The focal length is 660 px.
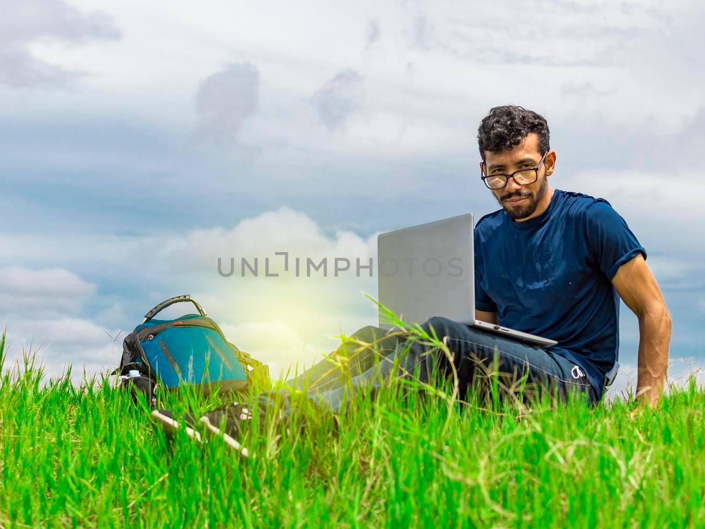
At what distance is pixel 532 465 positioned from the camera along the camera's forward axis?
2.48m

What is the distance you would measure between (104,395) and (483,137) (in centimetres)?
356

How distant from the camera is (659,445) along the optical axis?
2748mm

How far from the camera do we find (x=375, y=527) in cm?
242

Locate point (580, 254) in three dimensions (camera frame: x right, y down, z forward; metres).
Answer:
(1.57, -0.07, 4.61)

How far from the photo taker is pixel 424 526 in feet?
7.52

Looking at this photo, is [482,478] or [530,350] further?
[530,350]

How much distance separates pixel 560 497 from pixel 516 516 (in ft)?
1.38

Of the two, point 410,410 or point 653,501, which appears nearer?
point 653,501

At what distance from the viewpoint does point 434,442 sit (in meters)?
2.66

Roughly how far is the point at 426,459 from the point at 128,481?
59.5 inches

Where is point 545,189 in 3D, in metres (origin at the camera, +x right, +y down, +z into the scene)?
(1.45, -0.56, 5.01)

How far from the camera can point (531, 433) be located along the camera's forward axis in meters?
2.63

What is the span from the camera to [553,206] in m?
4.97

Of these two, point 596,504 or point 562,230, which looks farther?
point 562,230

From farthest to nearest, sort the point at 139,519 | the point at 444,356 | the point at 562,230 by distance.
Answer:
1. the point at 562,230
2. the point at 444,356
3. the point at 139,519

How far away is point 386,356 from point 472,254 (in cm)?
87

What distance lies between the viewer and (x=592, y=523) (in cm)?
213

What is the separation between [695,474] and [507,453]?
0.70 m

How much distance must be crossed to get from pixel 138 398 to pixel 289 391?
1.55 m

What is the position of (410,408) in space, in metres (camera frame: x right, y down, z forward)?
(0.28, 0.68, 3.15)

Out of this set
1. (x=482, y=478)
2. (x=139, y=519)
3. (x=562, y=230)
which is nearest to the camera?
(x=482, y=478)

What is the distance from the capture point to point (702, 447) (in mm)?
2884
